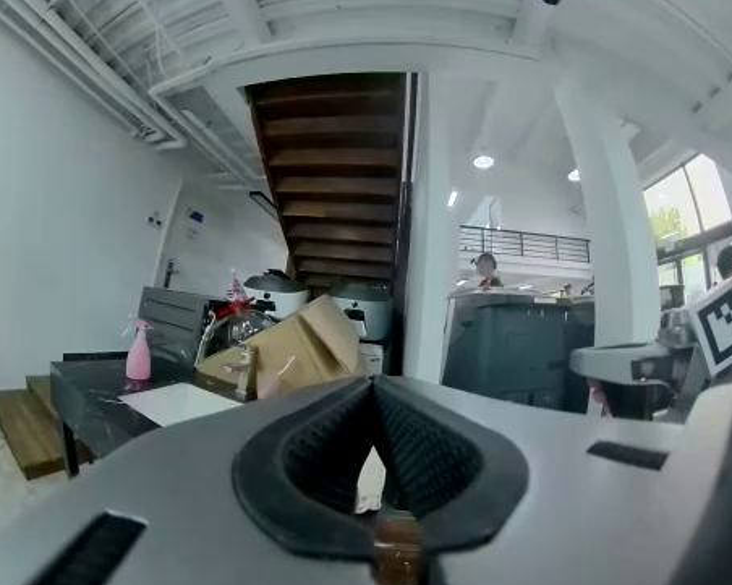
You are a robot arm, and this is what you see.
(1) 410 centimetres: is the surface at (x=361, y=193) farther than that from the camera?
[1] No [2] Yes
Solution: 1
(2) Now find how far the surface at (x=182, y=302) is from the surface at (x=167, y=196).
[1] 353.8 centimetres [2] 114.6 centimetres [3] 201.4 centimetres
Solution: 3
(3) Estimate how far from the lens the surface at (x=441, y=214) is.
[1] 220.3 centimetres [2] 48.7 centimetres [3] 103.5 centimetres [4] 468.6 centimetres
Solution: 3
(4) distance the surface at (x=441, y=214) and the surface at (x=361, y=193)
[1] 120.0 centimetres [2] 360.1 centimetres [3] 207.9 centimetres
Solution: 1
